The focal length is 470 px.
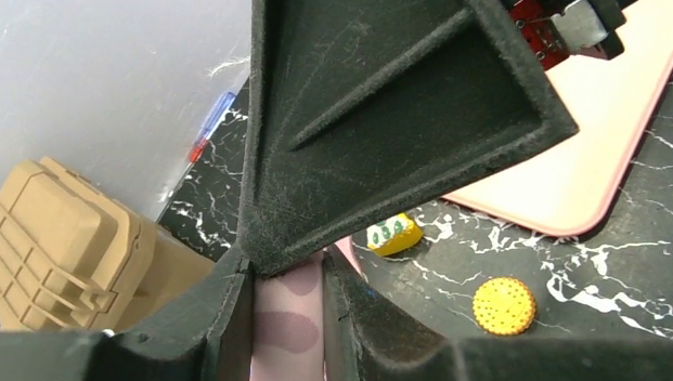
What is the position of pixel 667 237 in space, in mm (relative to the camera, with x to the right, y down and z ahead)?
(251, 36, 376)

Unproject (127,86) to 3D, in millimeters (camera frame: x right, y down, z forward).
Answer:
(-278, -139, 600)

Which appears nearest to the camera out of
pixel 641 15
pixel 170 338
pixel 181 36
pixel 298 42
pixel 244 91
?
pixel 170 338

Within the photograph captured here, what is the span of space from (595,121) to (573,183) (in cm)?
6.1

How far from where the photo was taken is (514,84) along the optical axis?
0.278 feet

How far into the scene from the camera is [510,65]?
0.082 metres

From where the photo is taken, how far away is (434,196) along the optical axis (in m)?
0.095

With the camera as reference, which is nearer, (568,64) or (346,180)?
(346,180)

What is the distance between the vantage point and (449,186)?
3.62 inches

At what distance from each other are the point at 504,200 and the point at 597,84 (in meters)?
0.134

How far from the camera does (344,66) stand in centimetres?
9.6

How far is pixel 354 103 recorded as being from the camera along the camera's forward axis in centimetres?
9.6

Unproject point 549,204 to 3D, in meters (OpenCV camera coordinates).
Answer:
(0.184, 0.012, 0.422)

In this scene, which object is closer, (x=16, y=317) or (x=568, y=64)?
(x=16, y=317)

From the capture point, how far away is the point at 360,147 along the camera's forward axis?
0.328 ft

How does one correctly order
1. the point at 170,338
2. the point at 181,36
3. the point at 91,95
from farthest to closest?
the point at 181,36 → the point at 91,95 → the point at 170,338

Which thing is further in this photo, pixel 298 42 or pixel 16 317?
pixel 16 317

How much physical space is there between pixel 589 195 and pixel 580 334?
0.115 m

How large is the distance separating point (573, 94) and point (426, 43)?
420 millimetres

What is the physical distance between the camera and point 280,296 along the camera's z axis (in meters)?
0.121

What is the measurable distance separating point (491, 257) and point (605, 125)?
150 millimetres

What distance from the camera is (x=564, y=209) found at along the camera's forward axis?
0.415 m

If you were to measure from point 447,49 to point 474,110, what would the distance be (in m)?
0.012
